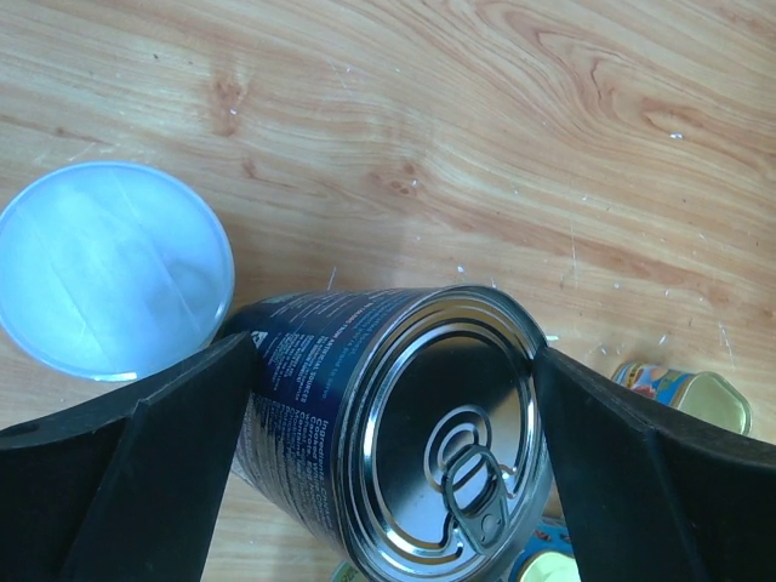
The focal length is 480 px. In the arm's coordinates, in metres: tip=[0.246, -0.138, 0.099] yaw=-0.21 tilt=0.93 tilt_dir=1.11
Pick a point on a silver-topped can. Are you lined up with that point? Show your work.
Silver-topped can: at (392, 431)
Spot straight below the gripper: (393, 354)
Offset right in the image ≈ -0.008 m
Offset up in the image ≈ -0.017 m
Image right, in the arm's axes = (cos(yaw), sin(yaw)) = (cos(-0.21), sin(-0.21)) = (0.978, -0.208)
Image up, in the arm's axes = (-sin(yaw), cos(yaw)) = (0.208, 0.978)
Move = offset right × image right + offset up × image up = -0.008 × (0.978, -0.208) + (-0.017) × (0.208, 0.978) = (-0.011, -0.015) m
Goal = tip + move = (0.246, -0.138) + (-0.011, -0.015) = (0.235, -0.153) m
Distance to move = √((-0.011)² + (-0.015)²) = 0.019 m
Lined up (within 0.02 m)? 0.019 < 0.02, so yes
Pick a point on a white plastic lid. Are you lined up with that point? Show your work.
White plastic lid: at (117, 266)
Spot straight below the gripper: (393, 354)
Offset right in the image ≈ -0.082 m
Offset up in the image ≈ 0.025 m
Image right, in the arm's axes = (cos(yaw), sin(yaw)) = (cos(-0.21), sin(-0.21)) = (0.978, -0.208)
Image up, in the arm's axes = (-sin(yaw), cos(yaw)) = (0.208, 0.978)
Move = offset right × image right + offset up × image up = -0.082 × (0.978, -0.208) + 0.025 × (0.208, 0.978) = (-0.075, 0.042) m
Goal = tip + move = (0.246, -0.138) + (-0.075, 0.042) = (0.171, -0.096) m
Distance to move = √((-0.075)² + 0.042²) = 0.086 m
Lined up (within 0.02 m)? 0.086 ≥ 0.02, so no
